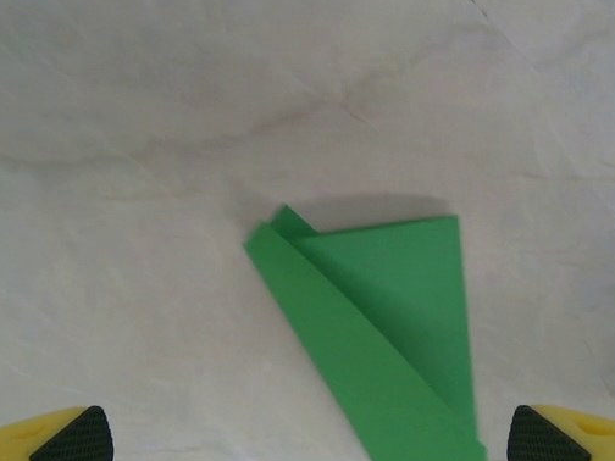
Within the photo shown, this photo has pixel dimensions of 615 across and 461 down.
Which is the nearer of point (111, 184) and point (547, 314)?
point (111, 184)

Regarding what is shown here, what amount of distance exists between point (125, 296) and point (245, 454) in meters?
0.07

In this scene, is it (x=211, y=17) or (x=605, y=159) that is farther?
(x=605, y=159)

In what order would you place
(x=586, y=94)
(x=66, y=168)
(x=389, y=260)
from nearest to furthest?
(x=66, y=168) < (x=389, y=260) < (x=586, y=94)

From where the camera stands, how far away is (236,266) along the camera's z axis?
171mm

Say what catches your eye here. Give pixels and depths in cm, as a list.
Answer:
- green paper [394,329]: 18.6 cm

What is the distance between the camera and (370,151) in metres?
0.18

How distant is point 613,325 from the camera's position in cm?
21.2

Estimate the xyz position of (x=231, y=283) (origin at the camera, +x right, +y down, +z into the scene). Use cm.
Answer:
(-2.7, 1.9, 17.1)

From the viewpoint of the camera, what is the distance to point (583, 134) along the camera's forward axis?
0.21 meters

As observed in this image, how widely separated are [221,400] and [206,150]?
3.52 inches

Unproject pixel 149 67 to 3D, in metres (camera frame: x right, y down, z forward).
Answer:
(-0.053, -0.055, 0.163)

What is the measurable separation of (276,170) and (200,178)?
0.088 feet

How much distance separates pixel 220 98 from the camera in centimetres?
16.9

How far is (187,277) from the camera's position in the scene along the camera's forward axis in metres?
0.17

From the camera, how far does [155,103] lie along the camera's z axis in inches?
6.43

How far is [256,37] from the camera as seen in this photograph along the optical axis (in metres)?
0.17

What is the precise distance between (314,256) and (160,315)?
0.06 metres
